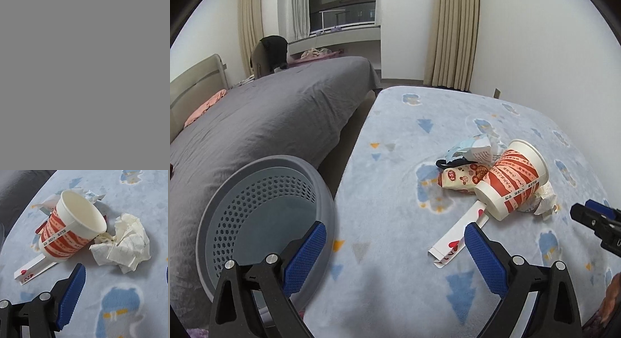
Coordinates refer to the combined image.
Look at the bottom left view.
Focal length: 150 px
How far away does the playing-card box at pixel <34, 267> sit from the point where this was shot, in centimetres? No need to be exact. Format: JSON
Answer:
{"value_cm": 24}
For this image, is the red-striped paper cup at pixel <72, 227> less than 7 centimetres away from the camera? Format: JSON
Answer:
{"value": false}
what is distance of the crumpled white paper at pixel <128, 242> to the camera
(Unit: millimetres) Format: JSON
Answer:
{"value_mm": 161}
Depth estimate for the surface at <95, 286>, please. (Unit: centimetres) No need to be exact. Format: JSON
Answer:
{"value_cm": 20}
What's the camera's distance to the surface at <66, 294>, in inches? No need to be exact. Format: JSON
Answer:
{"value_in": 3}
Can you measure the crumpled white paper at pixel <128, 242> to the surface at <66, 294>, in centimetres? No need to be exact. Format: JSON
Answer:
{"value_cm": 10}
